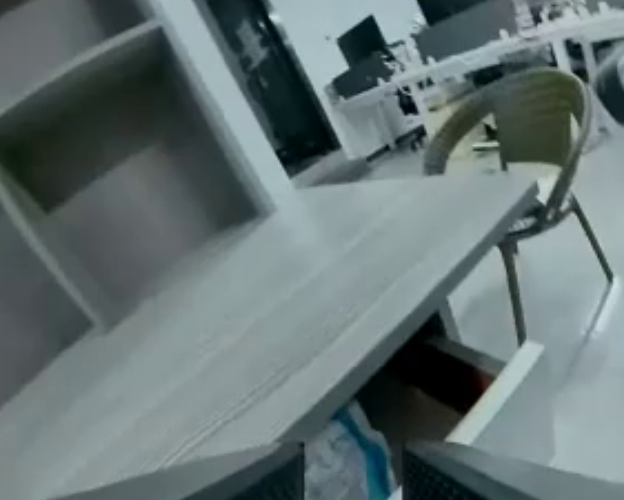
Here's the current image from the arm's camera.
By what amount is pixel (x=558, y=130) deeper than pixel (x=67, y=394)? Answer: 493 millimetres
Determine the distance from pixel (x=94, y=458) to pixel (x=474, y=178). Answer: 318 millimetres
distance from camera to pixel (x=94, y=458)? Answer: 164 millimetres
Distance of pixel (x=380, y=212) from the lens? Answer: 263 millimetres
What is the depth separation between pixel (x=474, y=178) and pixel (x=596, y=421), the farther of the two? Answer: 396 millimetres
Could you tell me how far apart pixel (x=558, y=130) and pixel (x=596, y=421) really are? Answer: 832 millimetres
